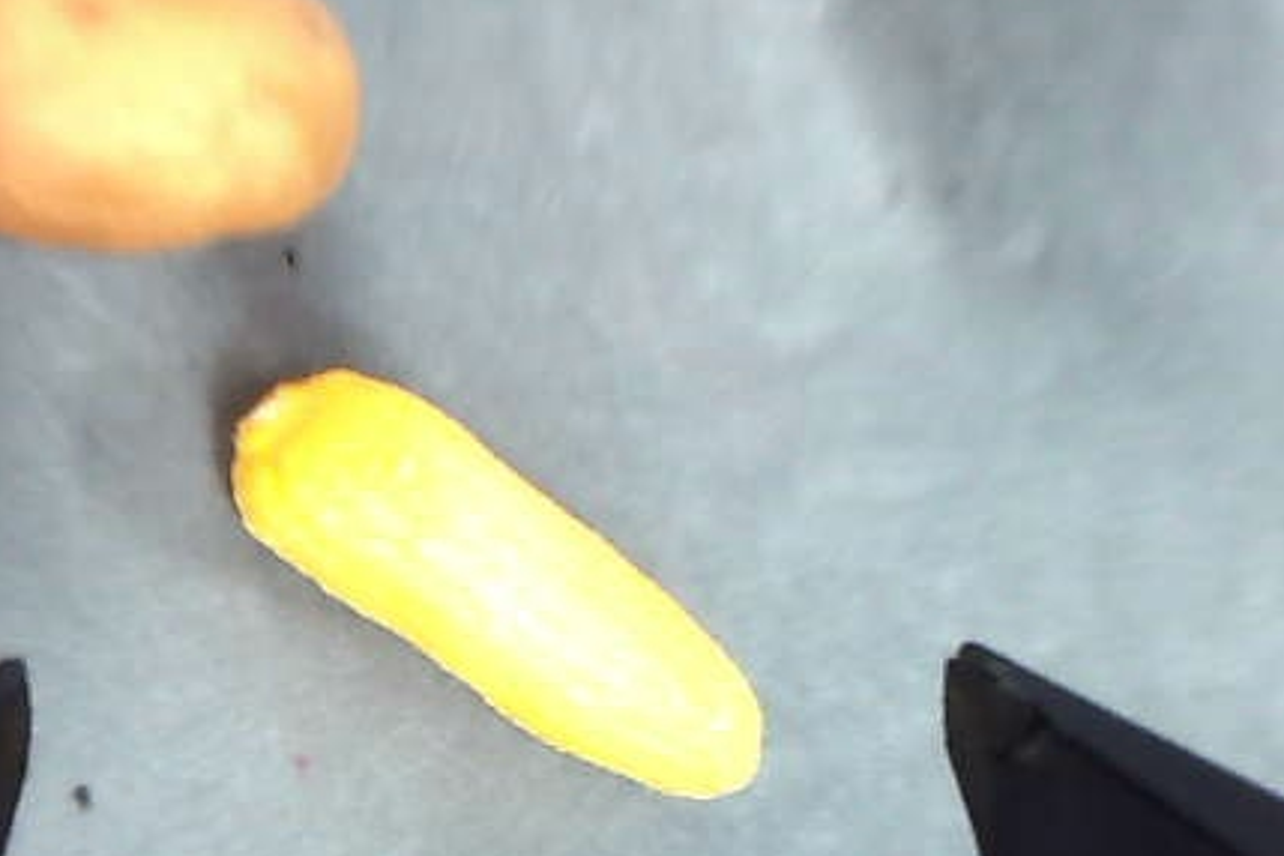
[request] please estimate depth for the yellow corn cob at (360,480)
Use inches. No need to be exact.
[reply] Roughly 10 in from the viewpoint.
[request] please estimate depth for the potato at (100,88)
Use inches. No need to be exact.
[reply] Roughly 10 in from the viewpoint.
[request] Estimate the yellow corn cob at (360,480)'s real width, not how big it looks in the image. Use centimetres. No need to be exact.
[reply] Somewhere near 4 cm.
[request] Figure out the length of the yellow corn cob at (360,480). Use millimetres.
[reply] 132 mm or so.
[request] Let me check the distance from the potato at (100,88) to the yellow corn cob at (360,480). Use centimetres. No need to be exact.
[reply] 8 cm or so.
